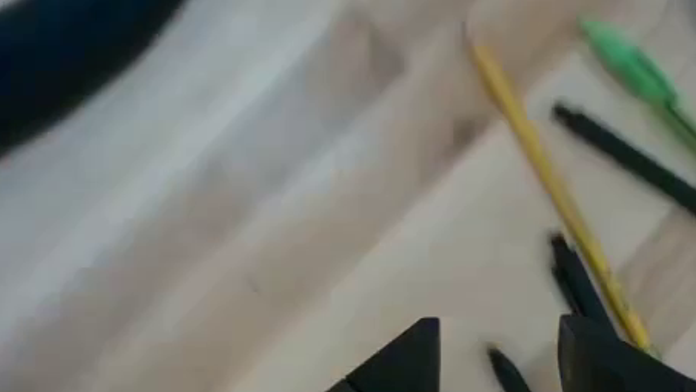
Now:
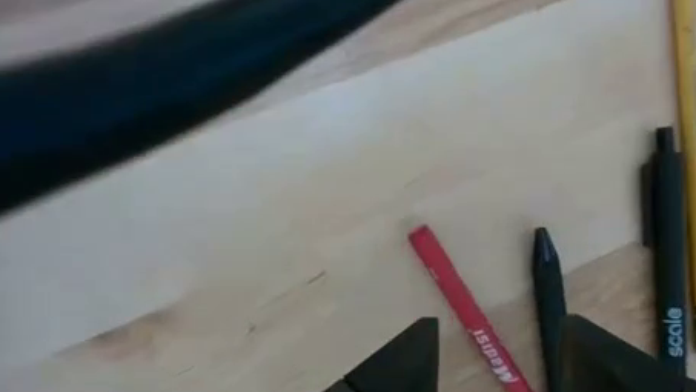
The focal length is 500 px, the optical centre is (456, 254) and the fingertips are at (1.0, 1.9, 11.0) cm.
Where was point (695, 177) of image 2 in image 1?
[593, 257]
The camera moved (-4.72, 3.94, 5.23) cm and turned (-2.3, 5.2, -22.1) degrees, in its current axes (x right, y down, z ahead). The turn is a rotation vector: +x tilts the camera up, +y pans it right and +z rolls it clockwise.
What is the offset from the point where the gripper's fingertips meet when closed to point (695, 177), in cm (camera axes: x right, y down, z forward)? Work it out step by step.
Same point in image 1: (593, 257)
Lens distortion: small
With the camera's turn undone = (593, 257) rotated by (2.3, -5.2, 22.1) degrees = (539, 279)
Parallax in x = 539 - 695 = -156 px
Pixels from centre = 539 - 456 = 83 px
Depth = (focal length * move right - pixels from centre * move ahead) / parallax = (500 * (-4.72) - 83 * 5.23) / (-156) = (-2360 - 434.09) / (-156) = -2794.09 / (-156) = 17.9 cm
Right of the camera = (x - centre x) * depth / focal length = (695 - 456) * 17.9 / 500 = 8.6 cm
Down from the camera = (y - centre y) * depth / focal length = (177 - 254) * 17.9 / 500 = -2.8 cm
From the fingertips = (right, down, depth) - fingertips = (8.6, -2.8, 17.9) - (1.0, 1.9, 11.0) = (7.6, -4.7, 6.9) cm
Between the fingers? no
